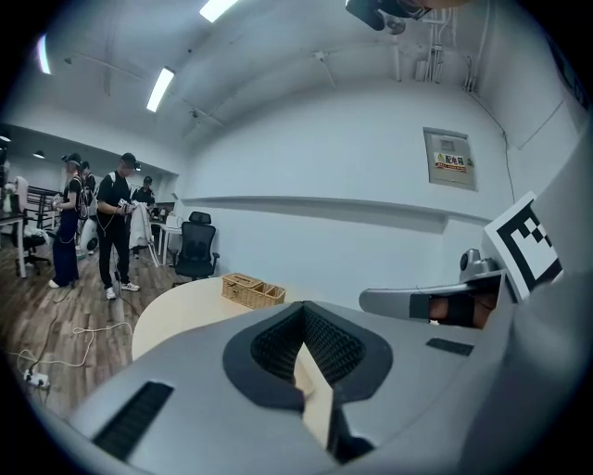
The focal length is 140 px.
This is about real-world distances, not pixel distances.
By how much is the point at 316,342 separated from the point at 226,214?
2.250 m

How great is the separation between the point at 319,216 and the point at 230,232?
1342 mm

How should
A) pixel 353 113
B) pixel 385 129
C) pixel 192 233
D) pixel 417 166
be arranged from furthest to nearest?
pixel 192 233
pixel 353 113
pixel 385 129
pixel 417 166

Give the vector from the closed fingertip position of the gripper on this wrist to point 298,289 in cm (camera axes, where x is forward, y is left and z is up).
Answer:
(79.7, 0.4, -31.1)

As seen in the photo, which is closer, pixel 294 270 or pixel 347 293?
pixel 347 293

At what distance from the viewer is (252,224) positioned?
5.625ft

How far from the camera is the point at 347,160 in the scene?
1088 mm

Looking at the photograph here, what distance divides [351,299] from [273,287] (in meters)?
0.782

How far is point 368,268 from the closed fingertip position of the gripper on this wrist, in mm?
1138

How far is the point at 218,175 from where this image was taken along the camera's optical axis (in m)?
2.027

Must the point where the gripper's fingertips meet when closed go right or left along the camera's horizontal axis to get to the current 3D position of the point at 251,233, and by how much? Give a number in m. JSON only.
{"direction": "left", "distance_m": 0.595}

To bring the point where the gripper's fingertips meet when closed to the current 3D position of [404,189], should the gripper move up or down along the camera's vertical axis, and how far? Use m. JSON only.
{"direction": "up", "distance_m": 0.400}

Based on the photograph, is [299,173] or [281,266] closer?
[299,173]

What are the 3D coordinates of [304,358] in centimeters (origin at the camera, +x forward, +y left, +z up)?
(34.3, -1.9, -37.1)

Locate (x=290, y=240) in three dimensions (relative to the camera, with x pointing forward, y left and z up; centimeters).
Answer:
(143.8, 8.0, -4.9)

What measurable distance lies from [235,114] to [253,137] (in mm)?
954

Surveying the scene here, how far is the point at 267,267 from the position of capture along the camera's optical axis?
1550 mm

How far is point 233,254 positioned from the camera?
6.087ft

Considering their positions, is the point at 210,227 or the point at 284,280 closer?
the point at 284,280

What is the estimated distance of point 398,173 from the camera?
2.926ft

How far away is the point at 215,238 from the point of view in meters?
2.098

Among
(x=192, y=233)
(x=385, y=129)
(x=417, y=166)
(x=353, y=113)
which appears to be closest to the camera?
(x=417, y=166)

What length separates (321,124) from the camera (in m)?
1.226

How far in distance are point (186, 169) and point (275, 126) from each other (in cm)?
295.7

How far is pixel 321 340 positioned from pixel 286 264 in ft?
4.525

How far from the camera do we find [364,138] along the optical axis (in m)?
1.022

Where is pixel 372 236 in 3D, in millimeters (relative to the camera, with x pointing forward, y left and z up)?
(1082, -612, -1)
